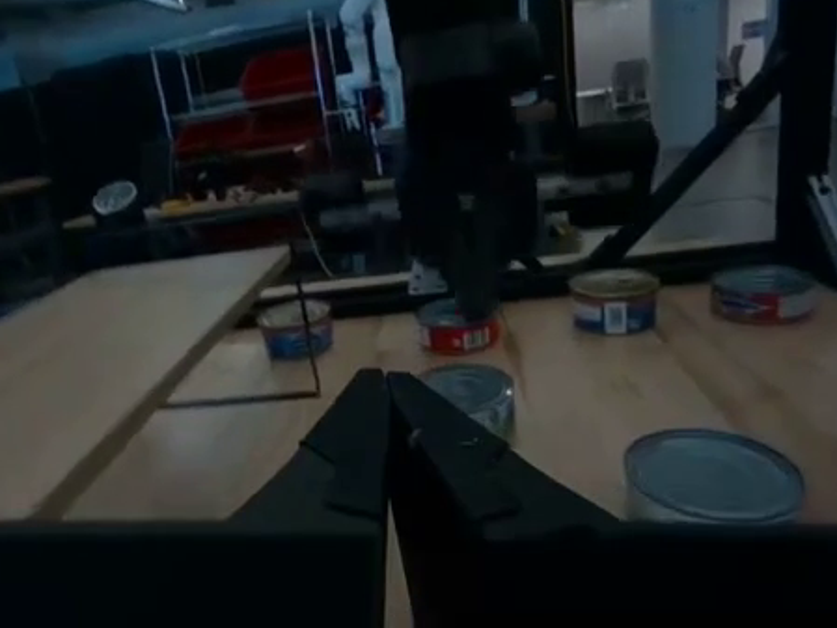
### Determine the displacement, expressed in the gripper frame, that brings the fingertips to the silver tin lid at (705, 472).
Right by 18.7 cm, down by 14.4 cm, forward by 17.7 cm

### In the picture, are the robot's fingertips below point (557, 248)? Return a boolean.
True

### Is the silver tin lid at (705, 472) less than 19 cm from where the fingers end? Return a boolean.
False

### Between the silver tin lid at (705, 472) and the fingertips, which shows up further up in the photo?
The fingertips

